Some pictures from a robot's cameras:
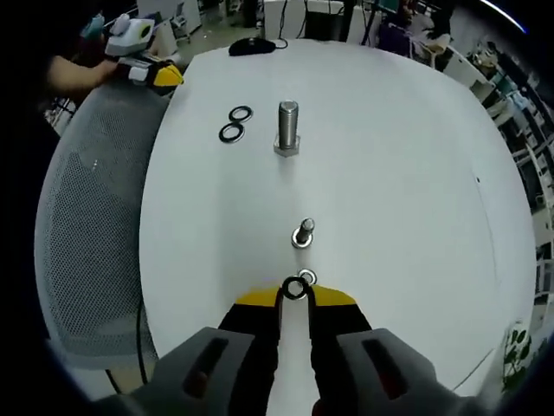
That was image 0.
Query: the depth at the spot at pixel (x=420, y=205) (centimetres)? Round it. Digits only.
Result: 20
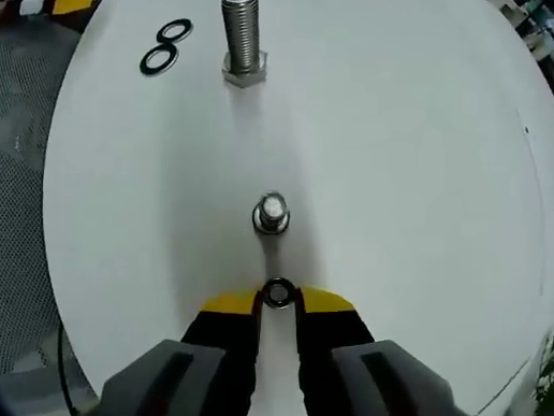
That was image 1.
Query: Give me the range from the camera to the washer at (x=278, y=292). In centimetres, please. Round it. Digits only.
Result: 12
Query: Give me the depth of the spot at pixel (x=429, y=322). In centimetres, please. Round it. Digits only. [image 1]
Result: 13
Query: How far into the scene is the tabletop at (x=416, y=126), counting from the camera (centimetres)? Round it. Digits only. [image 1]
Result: 14
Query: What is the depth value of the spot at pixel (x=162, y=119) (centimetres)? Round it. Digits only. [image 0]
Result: 24
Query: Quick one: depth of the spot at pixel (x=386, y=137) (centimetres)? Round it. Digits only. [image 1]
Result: 14
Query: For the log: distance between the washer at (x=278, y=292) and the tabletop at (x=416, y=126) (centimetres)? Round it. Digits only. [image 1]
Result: 15
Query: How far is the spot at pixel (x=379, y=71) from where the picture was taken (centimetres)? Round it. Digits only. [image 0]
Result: 30
